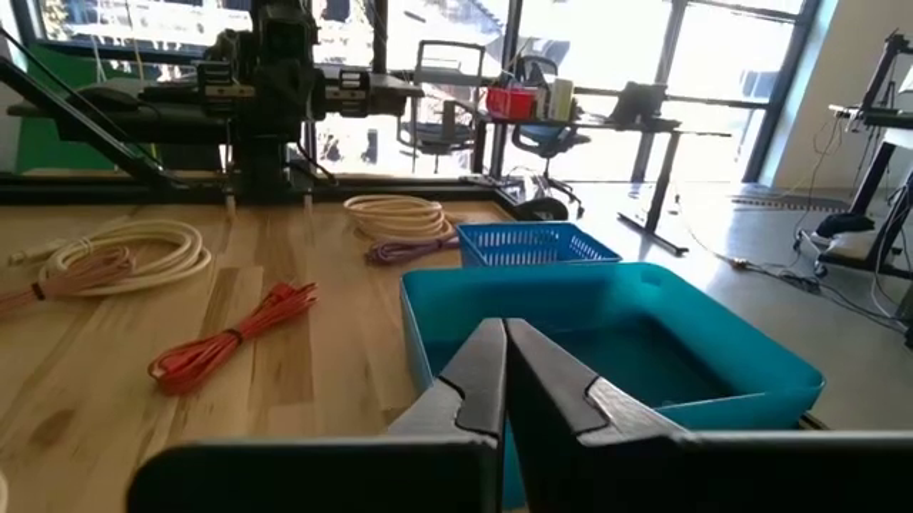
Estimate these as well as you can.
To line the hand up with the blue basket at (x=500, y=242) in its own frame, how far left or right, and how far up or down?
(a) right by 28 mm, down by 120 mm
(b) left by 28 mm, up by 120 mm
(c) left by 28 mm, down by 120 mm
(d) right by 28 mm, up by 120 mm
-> a
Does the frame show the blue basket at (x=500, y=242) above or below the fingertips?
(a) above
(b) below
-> a
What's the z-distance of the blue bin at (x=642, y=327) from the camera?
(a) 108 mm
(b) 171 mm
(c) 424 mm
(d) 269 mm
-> c
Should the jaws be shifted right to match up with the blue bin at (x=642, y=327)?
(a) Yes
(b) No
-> a
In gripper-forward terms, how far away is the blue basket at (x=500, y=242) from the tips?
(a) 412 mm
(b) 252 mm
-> a
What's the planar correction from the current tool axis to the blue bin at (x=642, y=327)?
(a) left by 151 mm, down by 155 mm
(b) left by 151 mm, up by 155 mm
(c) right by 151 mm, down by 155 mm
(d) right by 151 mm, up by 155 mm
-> c
